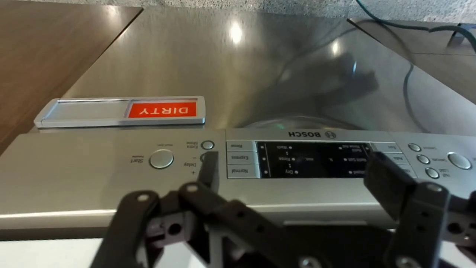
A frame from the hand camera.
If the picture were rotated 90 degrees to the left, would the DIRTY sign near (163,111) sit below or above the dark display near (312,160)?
below
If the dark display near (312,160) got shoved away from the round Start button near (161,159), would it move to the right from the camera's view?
yes
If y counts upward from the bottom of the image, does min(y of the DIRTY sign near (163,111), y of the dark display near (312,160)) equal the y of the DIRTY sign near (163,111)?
no
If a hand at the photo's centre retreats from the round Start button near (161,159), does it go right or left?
right
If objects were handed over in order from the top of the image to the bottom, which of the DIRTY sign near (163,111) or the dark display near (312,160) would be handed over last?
the dark display
